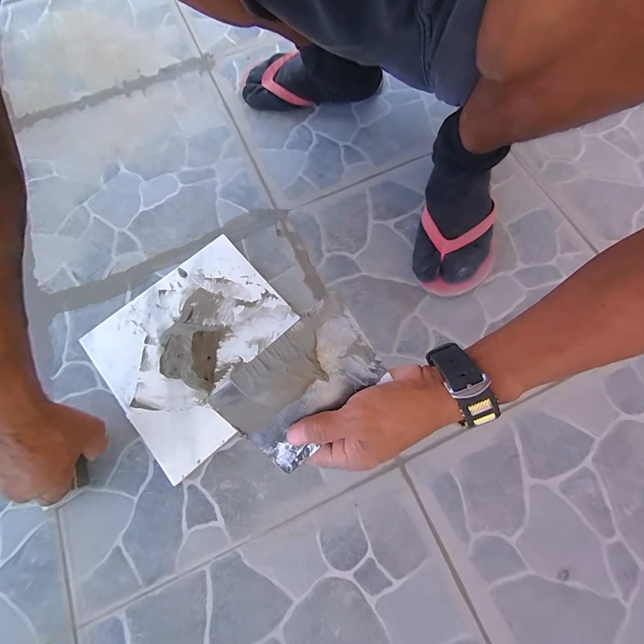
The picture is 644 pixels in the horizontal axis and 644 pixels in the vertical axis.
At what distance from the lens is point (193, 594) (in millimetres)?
326

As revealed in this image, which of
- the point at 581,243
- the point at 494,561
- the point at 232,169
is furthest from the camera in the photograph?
the point at 232,169

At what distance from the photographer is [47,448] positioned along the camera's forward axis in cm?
25.6

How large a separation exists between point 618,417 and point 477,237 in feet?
0.933

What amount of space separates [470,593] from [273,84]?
785mm

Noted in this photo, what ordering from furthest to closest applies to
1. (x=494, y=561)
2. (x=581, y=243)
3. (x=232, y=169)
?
(x=232, y=169), (x=581, y=243), (x=494, y=561)

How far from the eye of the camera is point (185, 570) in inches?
13.11

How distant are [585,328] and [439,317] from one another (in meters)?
0.217

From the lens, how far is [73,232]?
0.480 meters

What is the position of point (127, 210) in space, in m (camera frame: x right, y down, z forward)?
(-0.325, -0.186, 0.486)

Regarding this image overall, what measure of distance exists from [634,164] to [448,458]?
0.564 metres

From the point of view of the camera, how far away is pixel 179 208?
49.1 cm

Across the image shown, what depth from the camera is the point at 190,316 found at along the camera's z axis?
0.418 m

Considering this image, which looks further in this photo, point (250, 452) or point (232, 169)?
point (232, 169)

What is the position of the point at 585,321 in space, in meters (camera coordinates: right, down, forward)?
(0.177, -0.001, 0.196)

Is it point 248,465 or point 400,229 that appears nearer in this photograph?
point 248,465

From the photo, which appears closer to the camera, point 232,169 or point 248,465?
point 248,465

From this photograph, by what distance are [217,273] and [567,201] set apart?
21.97 inches

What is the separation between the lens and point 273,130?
52.4cm

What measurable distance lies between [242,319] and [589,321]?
36.5 cm

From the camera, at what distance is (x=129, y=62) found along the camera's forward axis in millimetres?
602

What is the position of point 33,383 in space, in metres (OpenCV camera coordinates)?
(-0.241, 0.051, 0.243)

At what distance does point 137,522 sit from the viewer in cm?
34.9
